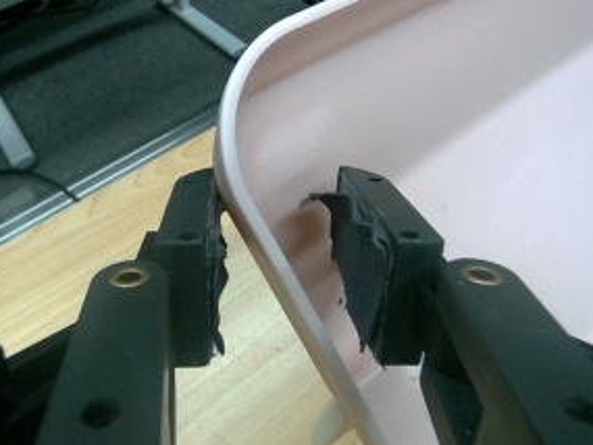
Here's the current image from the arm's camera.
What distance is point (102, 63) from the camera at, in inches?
about 59 in
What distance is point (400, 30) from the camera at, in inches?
about 6 in
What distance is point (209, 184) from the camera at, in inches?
about 4 in
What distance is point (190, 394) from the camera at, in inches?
about 10 in
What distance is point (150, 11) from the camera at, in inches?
about 66 in
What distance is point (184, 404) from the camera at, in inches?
about 10 in
